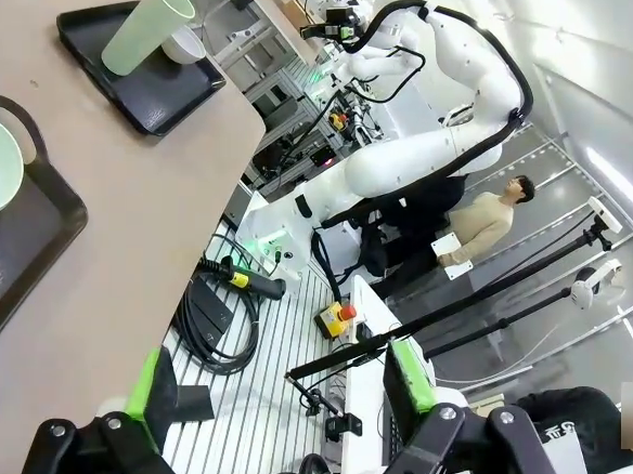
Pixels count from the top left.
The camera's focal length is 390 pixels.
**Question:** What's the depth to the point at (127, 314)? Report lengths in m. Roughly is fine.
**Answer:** 0.41 m from the camera.

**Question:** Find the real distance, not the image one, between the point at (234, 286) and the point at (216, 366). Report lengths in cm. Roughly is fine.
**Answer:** They're about 20 cm apart.

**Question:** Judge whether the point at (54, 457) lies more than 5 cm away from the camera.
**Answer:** Yes.

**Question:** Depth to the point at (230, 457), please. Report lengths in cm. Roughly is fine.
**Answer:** 59 cm.

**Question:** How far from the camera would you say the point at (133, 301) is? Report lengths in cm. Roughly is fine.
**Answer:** About 43 cm.

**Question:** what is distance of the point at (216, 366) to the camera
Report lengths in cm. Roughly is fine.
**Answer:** 67 cm or so.

